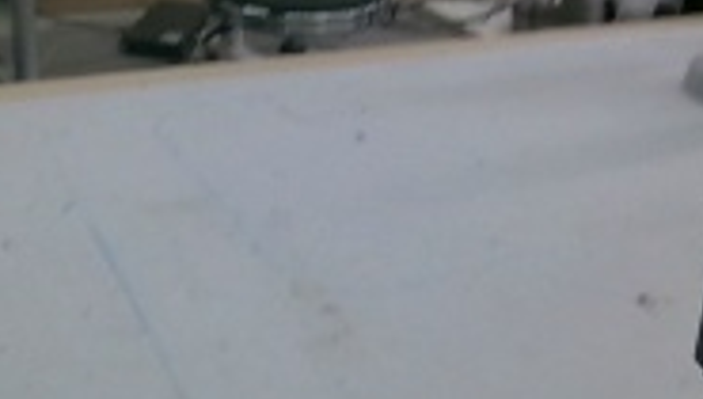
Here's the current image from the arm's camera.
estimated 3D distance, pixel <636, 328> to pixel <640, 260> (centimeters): 4.9
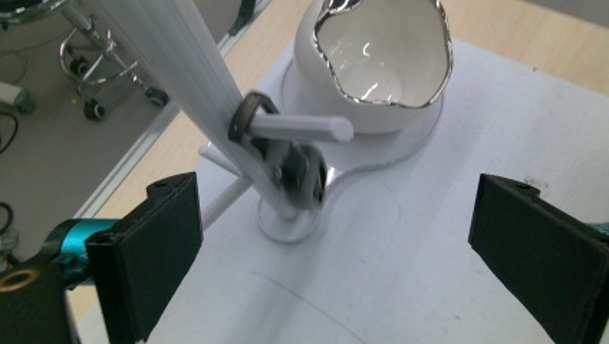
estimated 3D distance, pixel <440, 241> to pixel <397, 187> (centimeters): 6.1
